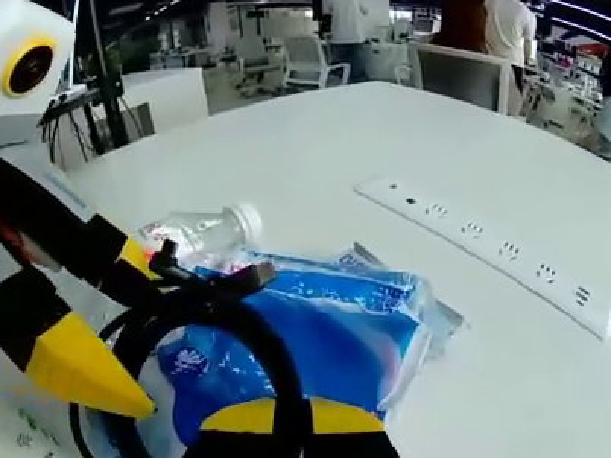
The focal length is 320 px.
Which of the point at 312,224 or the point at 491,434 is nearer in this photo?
the point at 491,434

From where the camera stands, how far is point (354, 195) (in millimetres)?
333

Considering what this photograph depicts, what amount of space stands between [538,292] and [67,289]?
1.337 feet

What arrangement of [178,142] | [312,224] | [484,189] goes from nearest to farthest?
1. [312,224]
2. [484,189]
3. [178,142]

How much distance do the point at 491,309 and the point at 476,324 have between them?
0.021m

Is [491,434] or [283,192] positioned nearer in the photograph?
[491,434]

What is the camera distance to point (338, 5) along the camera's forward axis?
2737mm

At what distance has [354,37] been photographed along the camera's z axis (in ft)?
9.475

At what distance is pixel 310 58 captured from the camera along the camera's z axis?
277.4cm

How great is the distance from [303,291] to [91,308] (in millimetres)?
177

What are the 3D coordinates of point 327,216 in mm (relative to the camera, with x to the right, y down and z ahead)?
(21, -12, 302)

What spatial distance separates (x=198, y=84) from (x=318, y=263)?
1.992 metres

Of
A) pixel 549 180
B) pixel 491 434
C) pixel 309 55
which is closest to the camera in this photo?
pixel 491 434

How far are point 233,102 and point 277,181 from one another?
4025mm

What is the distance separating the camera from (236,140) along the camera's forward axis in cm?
49.7

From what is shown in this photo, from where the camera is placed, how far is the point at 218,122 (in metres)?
0.606

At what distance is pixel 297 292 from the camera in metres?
0.173

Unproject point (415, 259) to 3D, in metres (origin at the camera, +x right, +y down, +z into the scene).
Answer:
(0.089, 0.023, 0.247)

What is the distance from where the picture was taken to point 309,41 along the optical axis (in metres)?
2.690

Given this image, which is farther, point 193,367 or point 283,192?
point 283,192

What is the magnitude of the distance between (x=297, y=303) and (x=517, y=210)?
0.951 ft

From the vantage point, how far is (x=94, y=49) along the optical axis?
0.513 meters

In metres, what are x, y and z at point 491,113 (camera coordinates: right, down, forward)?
(0.468, -0.297, 0.672)
